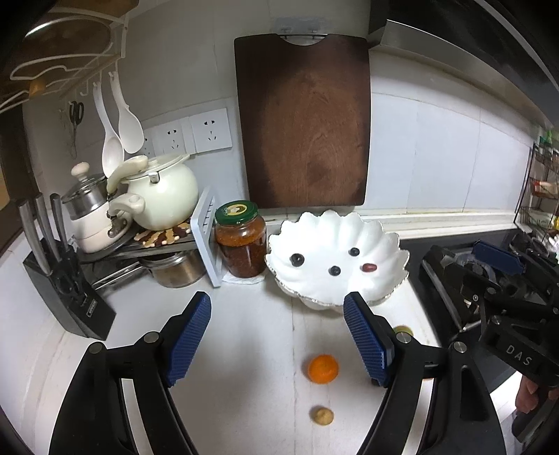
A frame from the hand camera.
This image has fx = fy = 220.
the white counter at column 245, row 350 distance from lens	315 mm
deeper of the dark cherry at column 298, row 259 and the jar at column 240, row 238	the dark cherry
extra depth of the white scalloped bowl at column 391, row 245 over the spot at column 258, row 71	100 mm
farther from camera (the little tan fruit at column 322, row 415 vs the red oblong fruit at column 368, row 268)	the red oblong fruit
